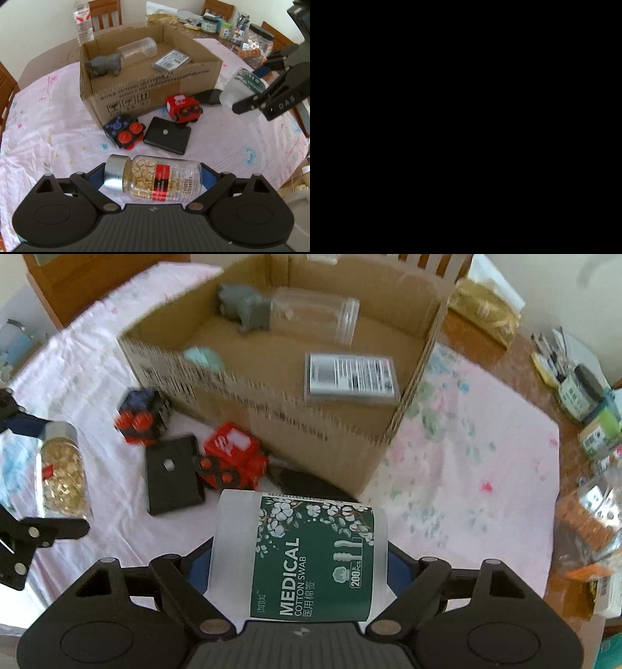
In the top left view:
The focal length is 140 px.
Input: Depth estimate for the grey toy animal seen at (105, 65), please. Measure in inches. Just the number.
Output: 11
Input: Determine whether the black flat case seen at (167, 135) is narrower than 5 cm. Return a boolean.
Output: False
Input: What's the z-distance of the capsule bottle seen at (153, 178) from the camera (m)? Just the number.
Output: 0.12
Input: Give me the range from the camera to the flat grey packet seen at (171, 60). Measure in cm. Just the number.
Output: 30
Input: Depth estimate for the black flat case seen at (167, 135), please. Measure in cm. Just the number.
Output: 22
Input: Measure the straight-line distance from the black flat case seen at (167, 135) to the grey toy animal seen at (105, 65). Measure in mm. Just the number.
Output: 194
